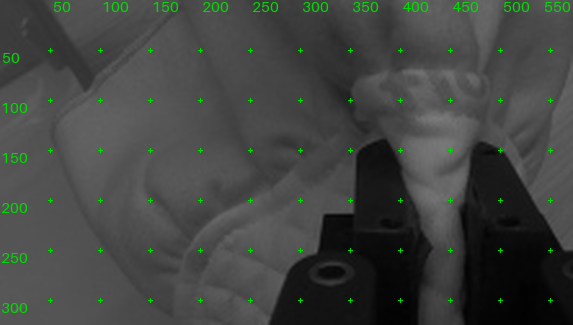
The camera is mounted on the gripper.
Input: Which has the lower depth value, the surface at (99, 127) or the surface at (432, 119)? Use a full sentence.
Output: Between the surface at (99, 127) and the surface at (432, 119), the lens is nearest to the surface at (432, 119).
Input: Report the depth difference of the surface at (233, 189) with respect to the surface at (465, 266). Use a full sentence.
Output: In this image, the surface at (233, 189) is behind the surface at (465, 266) by roughly 0.070 m.
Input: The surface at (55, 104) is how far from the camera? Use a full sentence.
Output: The distance between the lens and the surface at (55, 104) is 0.338 m.
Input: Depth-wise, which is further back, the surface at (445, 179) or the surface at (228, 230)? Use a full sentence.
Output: Between the surface at (445, 179) and the surface at (228, 230), the greater distance from the camera belongs to the surface at (228, 230).
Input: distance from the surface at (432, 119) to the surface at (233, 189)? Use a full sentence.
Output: Between the surface at (432, 119) and the surface at (233, 189), the distance is 0.080 m.
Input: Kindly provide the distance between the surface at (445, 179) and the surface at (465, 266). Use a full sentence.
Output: In the real scene, the surface at (445, 179) and the surface at (465, 266) are separated by 0.014 m, point to point.
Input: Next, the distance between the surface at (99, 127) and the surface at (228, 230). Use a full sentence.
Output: The distance of the surface at (99, 127) from the surface at (228, 230) is about 0.069 m.
